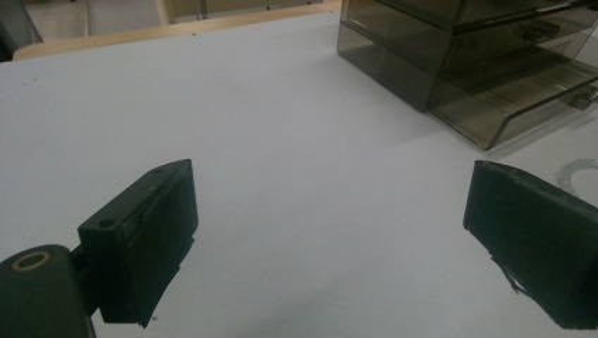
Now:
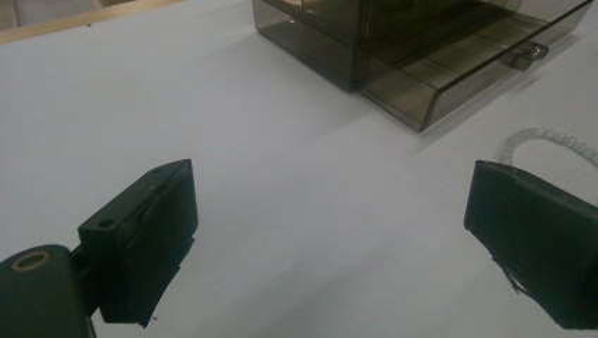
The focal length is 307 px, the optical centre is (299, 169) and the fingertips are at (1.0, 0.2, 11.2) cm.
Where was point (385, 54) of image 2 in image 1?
[458, 82]
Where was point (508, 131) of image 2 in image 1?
[566, 159]
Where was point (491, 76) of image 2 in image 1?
[551, 112]
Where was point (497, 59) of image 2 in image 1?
[557, 98]
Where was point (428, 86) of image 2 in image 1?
[499, 111]
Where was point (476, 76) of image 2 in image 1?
[539, 109]
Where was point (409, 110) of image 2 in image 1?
[477, 131]
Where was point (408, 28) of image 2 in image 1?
[478, 63]
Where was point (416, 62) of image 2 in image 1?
[481, 93]
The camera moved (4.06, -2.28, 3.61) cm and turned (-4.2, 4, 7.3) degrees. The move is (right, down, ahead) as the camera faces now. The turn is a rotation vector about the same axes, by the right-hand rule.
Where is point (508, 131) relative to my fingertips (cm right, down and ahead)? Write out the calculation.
Match in image 1: (566, 159)
Lens distortion: small
With the camera's turn undone = (566, 159) rotated by (4.2, -4, -7.3) degrees = (528, 107)
Parallax in y = 107 - 131 = -24 px
Pixels from centre = 107 - 169 = -62 px
Depth = (focal length * move down - pixels from centre * move ahead) / parallax = (307 * (-2.28) - (-62) * 3.61) / (-24) = (-699.96 - (-223.82)) / (-24) = -476.14 / (-24) = 19.8 cm
Right of the camera = (x - centre x) * depth / focal length = (508 - 299) * 19.8 / 307 = 13.5 cm
Down from the camera = (y - centre y) * depth / focal length = (131 - 169) * 19.8 / 307 = -2.5 cm
Offset = (right, down, depth) - fingertips = (13.5, -2.5, 19.8) - (1.0, 0.2, 11.2) = (12.5, -2.7, 8.6) cm
Would closing now pinch that exact spot? no
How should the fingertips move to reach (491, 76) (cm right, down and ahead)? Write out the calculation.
Match in image 1: (551, 112)
Lens distortion: small, but the shift is too small to rely on once the turn is undone
Estimated depth ≈ 21.1 cm
Right of the camera ≈ 13.4 cm
Down from the camera ≈ -6.4 cm
Offset = (right, down, depth) - fingertips = (13.4, -6.4, 21.1) - (1.0, 0.2, 11.2) = (12.4, -6.6, 9.9) cm
Would closing now pinch that exact spot? no
